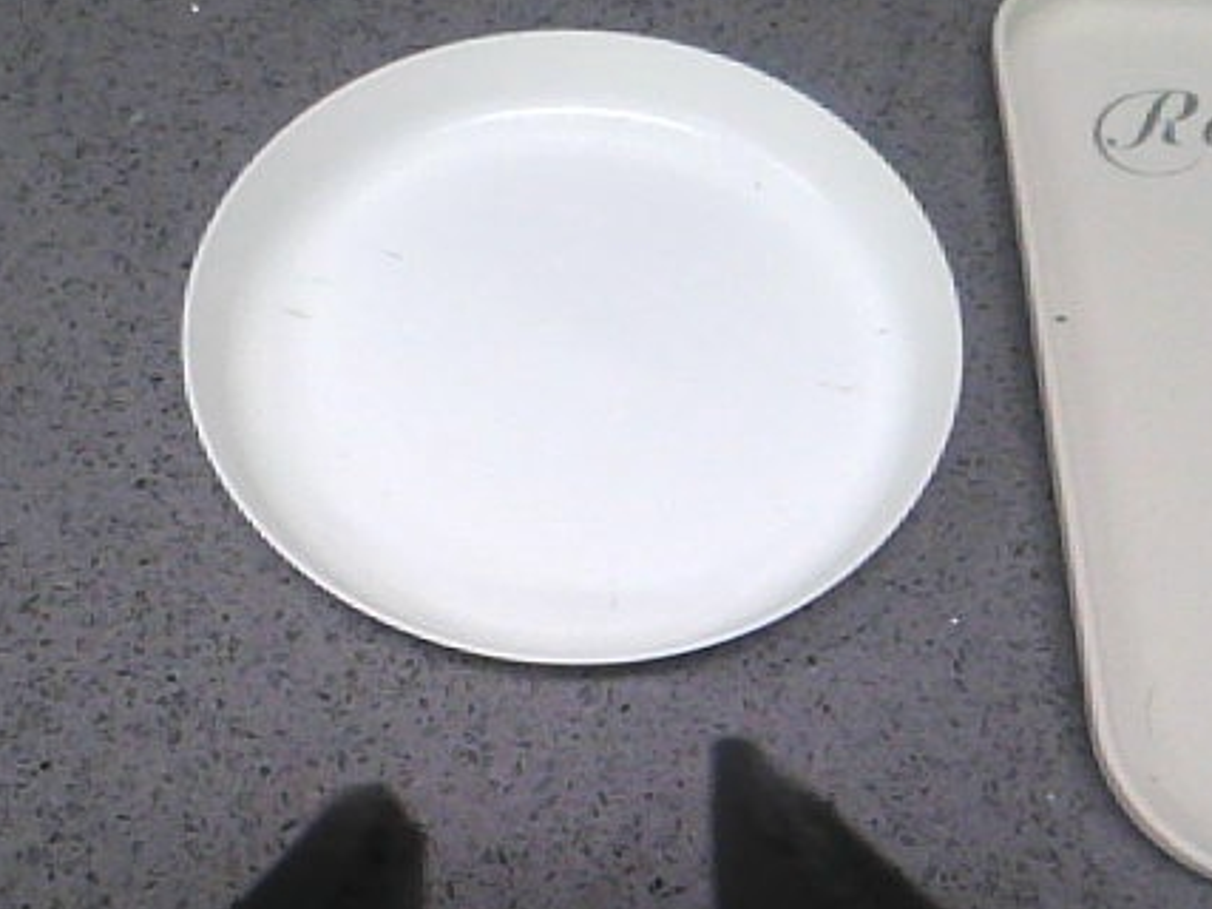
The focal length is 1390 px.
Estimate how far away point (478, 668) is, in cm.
31.1
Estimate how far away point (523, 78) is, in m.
0.383
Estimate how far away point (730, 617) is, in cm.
31.1
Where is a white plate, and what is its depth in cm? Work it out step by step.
Pixel: (571, 328)
Endpoints: (185, 347), (957, 347)
Size in the image = 957 - 185 = 772 px
Physical size: about 18.4 cm
Distance = focal length * physical size / size in the image = 1390 * 18.4 / 772 = 33.1 cm
